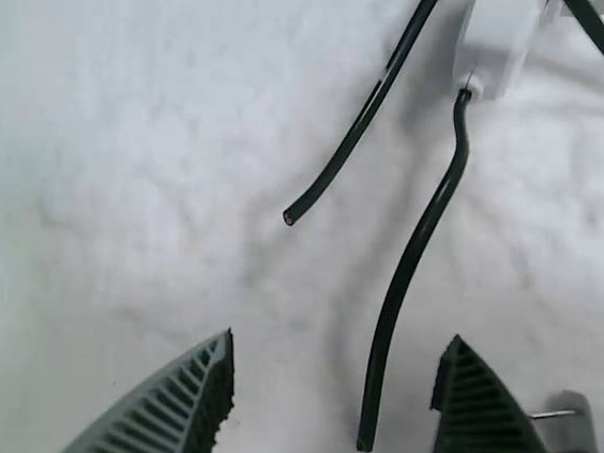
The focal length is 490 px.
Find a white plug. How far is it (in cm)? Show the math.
Location: (498, 29)
Endpoints: (459, 35), (526, 53)
Apparent span = sqrt((526 - 459)**2 + (53 - 35)**2) = 69 px
True span ~ 1.9 cm
Depth = focal length * true span / apparent span = 490 * 1.9 / 69 = 13.5 cm
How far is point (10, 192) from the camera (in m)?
0.176
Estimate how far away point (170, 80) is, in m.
0.171
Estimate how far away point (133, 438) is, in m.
0.090
